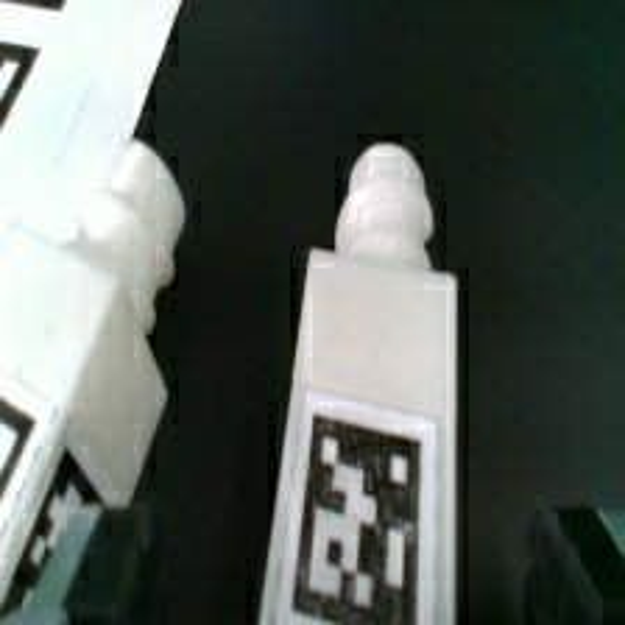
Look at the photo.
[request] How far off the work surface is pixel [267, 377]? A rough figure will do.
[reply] Approximately 0 mm.
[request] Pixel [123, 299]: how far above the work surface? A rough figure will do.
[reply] Approximately 27 mm.
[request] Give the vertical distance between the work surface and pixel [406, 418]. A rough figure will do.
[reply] Approximately 29 mm.
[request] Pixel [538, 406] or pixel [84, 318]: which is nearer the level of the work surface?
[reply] Pixel [538, 406].
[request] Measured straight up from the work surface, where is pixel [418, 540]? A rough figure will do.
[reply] Approximately 30 mm.
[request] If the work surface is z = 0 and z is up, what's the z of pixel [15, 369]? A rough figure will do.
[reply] Approximately 30 mm.
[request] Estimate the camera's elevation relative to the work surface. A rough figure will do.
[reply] Approximately 104 mm.
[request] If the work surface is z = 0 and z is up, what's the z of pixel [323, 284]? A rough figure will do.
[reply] Approximately 29 mm.
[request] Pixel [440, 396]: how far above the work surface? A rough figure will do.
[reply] Approximately 29 mm.
